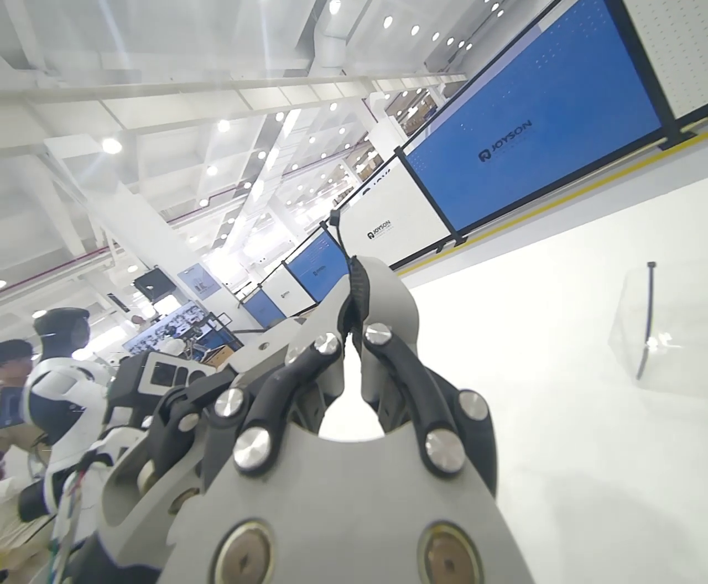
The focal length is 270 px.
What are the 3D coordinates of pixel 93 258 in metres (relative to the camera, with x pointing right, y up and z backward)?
(-5.003, 0.399, -4.660)

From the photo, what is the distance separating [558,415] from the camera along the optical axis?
0.206m

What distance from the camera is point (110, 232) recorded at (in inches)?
171.41

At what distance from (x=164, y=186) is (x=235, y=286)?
250.9cm

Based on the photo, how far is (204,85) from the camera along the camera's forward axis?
14.364 ft

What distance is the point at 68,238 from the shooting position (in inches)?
174.25

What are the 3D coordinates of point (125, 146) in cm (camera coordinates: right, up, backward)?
(-396.8, 229.2, -421.6)

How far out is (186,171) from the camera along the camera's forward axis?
16.679ft

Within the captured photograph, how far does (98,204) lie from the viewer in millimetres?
4218

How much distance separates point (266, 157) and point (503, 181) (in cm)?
547.4

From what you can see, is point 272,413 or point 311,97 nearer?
point 272,413

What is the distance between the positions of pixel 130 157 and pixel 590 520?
6411 mm

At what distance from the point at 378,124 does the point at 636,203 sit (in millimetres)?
5600

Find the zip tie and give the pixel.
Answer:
(334, 215)

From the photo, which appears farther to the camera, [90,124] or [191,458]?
[90,124]

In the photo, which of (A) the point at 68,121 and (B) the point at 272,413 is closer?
(B) the point at 272,413

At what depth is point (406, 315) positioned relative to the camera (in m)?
0.099

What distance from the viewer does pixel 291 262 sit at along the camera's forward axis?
13.432 feet
